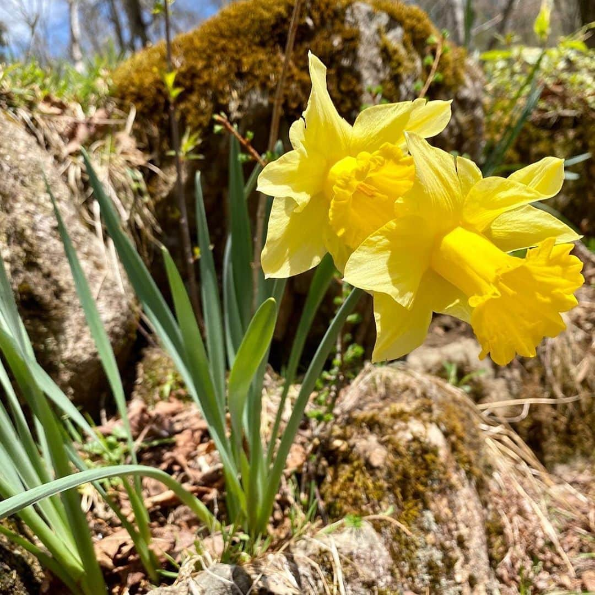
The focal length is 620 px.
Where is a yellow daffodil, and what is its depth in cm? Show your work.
Position in the image: (469, 257)
Endpoints: (344, 275), (577, 237)
Size in the image = √((577 − 344)² + (275 − 237)²) = 236 px
Physical size ≈ 8.5 cm
Distance from the camera = focal length × physical size ÷ size in the image = 620 × 8.5 ÷ 236 = 22.3 cm
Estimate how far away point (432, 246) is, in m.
0.232
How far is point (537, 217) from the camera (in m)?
0.232
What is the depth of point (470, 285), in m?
0.225
